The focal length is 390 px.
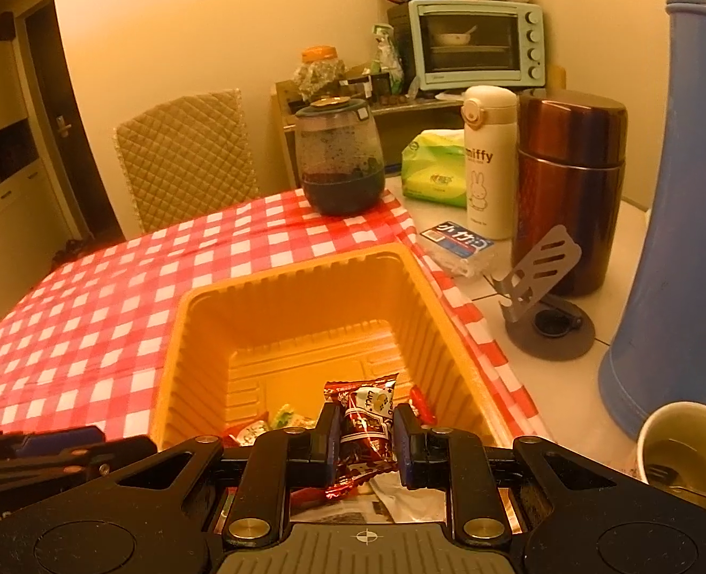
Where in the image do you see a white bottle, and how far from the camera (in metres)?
(490, 160), 0.422 metres

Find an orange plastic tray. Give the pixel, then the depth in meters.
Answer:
(287,273), 0.358 meters

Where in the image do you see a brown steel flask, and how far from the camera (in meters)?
(568, 187), 0.318 meters

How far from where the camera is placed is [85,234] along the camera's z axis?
9.295ft

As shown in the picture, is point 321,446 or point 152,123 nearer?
point 321,446

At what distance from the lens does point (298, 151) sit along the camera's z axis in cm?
56.4

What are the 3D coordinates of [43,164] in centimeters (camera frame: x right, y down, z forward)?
(-243.7, -101.4, 234.3)

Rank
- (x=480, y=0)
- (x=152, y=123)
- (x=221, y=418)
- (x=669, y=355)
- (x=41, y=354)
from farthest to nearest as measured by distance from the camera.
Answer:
(x=152, y=123) > (x=480, y=0) > (x=41, y=354) > (x=221, y=418) > (x=669, y=355)

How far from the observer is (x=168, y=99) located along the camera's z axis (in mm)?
1215

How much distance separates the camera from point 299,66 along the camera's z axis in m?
1.247

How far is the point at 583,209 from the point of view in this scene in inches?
12.65

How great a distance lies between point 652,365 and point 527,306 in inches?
4.53

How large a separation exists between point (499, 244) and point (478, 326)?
160mm

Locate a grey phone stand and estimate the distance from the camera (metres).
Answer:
(544, 289), 0.295 metres

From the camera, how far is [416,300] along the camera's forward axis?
31.2 centimetres

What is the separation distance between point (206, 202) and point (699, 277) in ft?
4.203

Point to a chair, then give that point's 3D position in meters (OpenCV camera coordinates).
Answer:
(185, 155), at (-0.528, -0.421, 1.140)

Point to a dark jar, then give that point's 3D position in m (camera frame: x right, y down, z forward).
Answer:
(340, 155), at (-0.018, -0.181, 0.530)

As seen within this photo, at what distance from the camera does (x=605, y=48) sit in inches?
31.07

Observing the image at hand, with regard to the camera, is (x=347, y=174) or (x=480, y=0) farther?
(x=480, y=0)

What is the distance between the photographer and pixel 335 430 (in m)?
0.107

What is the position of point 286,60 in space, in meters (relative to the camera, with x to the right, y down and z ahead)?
(-0.237, -0.795, 1.230)

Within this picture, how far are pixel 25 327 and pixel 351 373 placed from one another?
0.567 m
